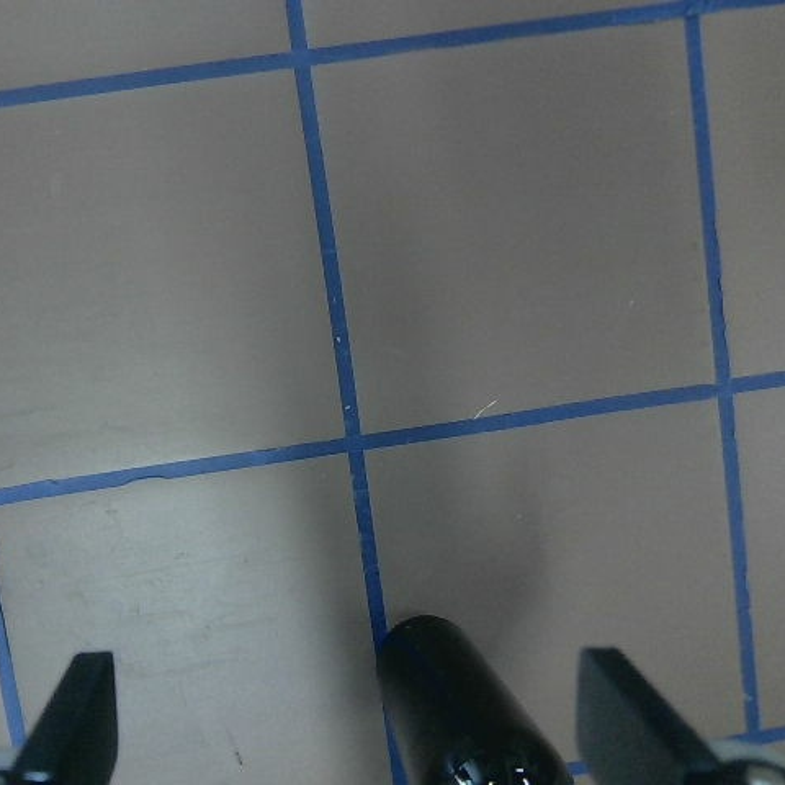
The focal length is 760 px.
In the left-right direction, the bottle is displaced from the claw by 7.3 cm right.
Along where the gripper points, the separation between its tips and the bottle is 18.3 cm.
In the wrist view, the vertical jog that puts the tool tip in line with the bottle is 12.0 cm down.
